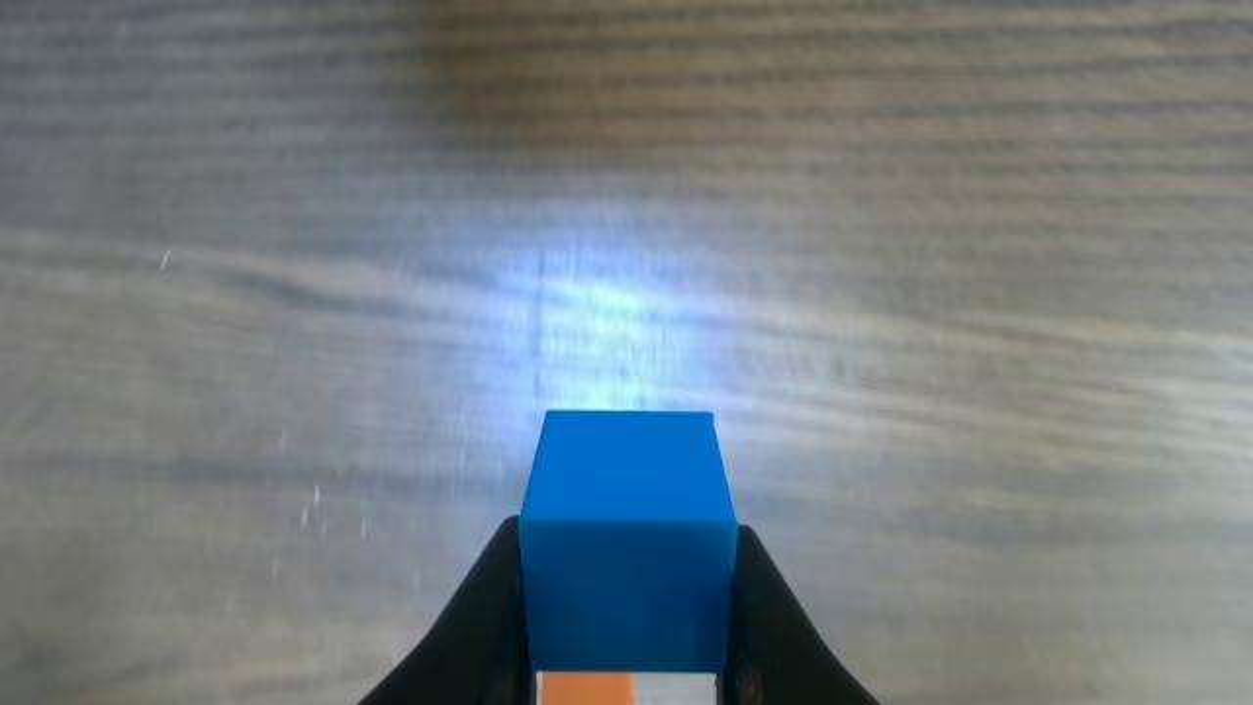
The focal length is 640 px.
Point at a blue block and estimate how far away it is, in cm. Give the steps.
Position in the image: (629, 527)
Opposite edges: (521, 541), (735, 541)
Apparent size = 735 - 521 = 214 px
Actual size ≈ 2.7 cm
Distance = focal length × actual size / apparent size = 640 × 2.7 / 214 = 8.1 cm
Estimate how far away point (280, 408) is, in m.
0.207
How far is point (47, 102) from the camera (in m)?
0.172
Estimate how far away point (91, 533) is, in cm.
22.2
